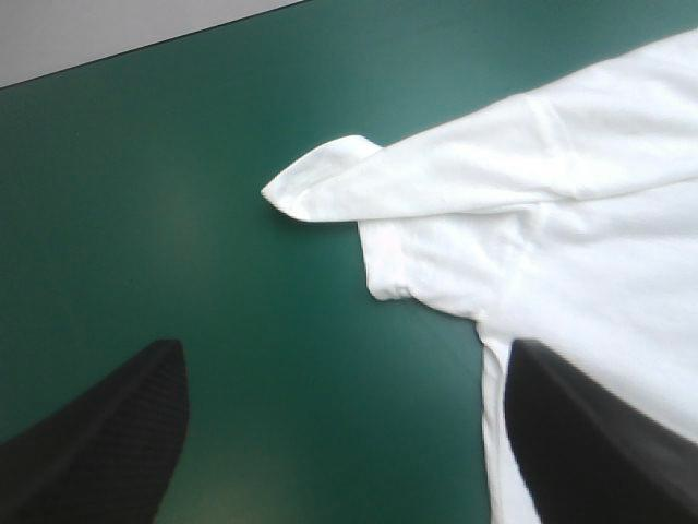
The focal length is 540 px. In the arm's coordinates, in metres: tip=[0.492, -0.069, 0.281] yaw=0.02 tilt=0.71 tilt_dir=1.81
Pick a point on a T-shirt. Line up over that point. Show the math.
T-shirt: pixel (537, 217)
Going straight down, the gripper lands at: (415, 400)
Offset right in the picture ≈ 0.078 m
Offset up in the picture ≈ 0.101 m
Picture right, in the arm's axes = (cos(yaw), sin(yaw)) = (cos(0.02), sin(0.02)) = (1.000, 0.020)
Picture up, in the arm's axes = (-sin(yaw), cos(yaw)) = (-0.020, 1.000)
Move = offset right × picture right + offset up × picture up = 0.078 × (1.000, 0.020) + 0.101 × (-0.020, 1.000) = (0.076, 0.103) m
Target = tip + move = (0.492, -0.069) + (0.076, 0.103) = (0.568, 0.034) m
Length of the move = √(0.076² + 0.103²) = 0.128 m
Already lined up (within 0.02 m)? 0.128 ≥ 0.02, so no
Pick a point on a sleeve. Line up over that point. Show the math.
Sleeve: pixel (609, 130)
Going straight down, the gripper lands at: (415, 400)
Offset right in the picture ≈ 0.127 m
Offset up in the picture ≈ 0.154 m
Picture right, in the arm's axes = (cos(yaw), sin(yaw)) = (cos(0.02), sin(0.02)) = (1.000, 0.020)
Picture up, in the arm's axes = (-sin(yaw), cos(yaw)) = (-0.020, 1.000)
Move = offset right × picture right + offset up × picture up = 0.127 × (1.000, 0.020) + 0.154 × (-0.020, 1.000) = (0.124, 0.157) m
Target = tip + move = (0.492, -0.069) + (0.124, 0.157) = (0.616, 0.088) m
Length of the move = √(0.124² + 0.157²) = 0.200 m
Already lined up (within 0.02 m)? 0.200 ≥ 0.02, so no
